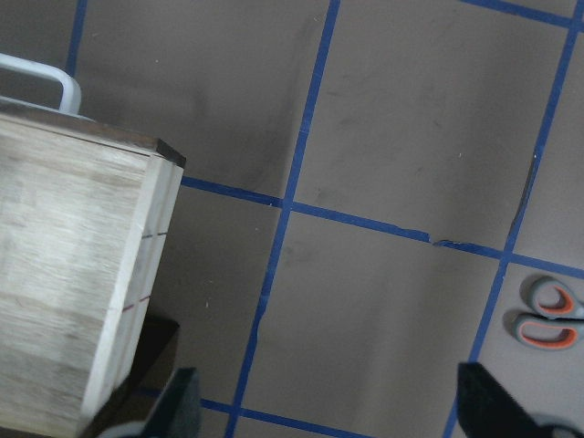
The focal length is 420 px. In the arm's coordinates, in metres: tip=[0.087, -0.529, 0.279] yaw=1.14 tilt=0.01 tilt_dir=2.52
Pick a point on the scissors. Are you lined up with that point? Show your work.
Scissors: pixel (558, 326)
Going straight down, the gripper lands at: (307, 249)
Error right in the picture ≈ 0.266 m
Error up in the picture ≈ -0.088 m
Picture right, in the arm's axes = (cos(yaw), sin(yaw)) = (cos(1.14), sin(1.14)) = (0.418, 0.909)
Picture up, in the arm's axes = (-sin(yaw), cos(yaw)) = (-0.909, 0.418)
Move = error right × picture right + error up × picture up = 0.266 × (0.418, 0.909) + (-0.088) × (-0.909, 0.418) = (0.191, 0.205) m
Target = tip + move = (0.087, -0.529) + (0.191, 0.205) = (0.278, -0.324) m
Length of the move = √(0.191² + 0.205²) = 0.280 m
Lined up (within 0.02 m)? 0.280 ≥ 0.02, so no
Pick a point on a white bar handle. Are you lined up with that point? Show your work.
White bar handle: pixel (16, 64)
Going straight down, the gripper lands at: (307, 249)
Error right in the picture ≈ -0.207 m
Error up in the picture ≈ 0.161 m
Picture right, in the arm's axes = (cos(yaw), sin(yaw)) = (cos(1.14), sin(1.14)) = (0.418, 0.909)
Picture up, in the arm's axes = (-sin(yaw), cos(yaw)) = (-0.909, 0.418)
Move = error right × picture right + error up × picture up = -0.207 × (0.418, 0.909) + 0.161 × (-0.909, 0.418) = (-0.233, -0.121) m
Target = tip + move = (0.087, -0.529) + (-0.233, -0.121) = (-0.146, -0.650) m
Length of the move = √((-0.233)² + (-0.121)²) = 0.263 m
Lined up (within 0.02 m)? 0.263 ≥ 0.02, so no
